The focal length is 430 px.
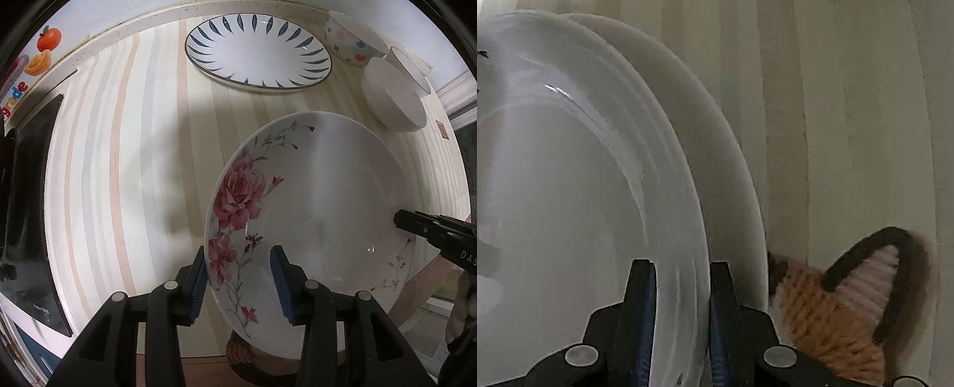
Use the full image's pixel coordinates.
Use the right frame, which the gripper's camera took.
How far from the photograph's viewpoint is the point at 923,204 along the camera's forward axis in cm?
13.0

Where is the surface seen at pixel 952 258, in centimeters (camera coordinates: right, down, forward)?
(7.9, 2.3, 12.5)

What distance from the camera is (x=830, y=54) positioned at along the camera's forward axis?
0.475 feet

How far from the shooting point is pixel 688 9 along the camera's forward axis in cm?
16.8

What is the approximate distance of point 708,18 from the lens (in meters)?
0.16

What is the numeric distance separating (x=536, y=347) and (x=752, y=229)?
0.352ft

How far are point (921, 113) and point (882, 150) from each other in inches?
0.75

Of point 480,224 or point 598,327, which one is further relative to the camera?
point 480,224

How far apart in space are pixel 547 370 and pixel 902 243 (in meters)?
0.11

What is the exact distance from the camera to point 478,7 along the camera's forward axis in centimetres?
23.0

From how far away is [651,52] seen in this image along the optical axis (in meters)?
0.13

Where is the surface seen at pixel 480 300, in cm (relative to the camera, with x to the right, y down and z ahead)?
(-10.7, 5.2, 17.1)

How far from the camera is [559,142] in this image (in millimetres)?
161

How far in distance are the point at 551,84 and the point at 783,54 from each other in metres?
0.09

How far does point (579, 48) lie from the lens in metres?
0.13

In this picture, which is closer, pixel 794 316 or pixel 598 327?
pixel 598 327

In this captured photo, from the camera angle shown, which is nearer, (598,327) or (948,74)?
(598,327)
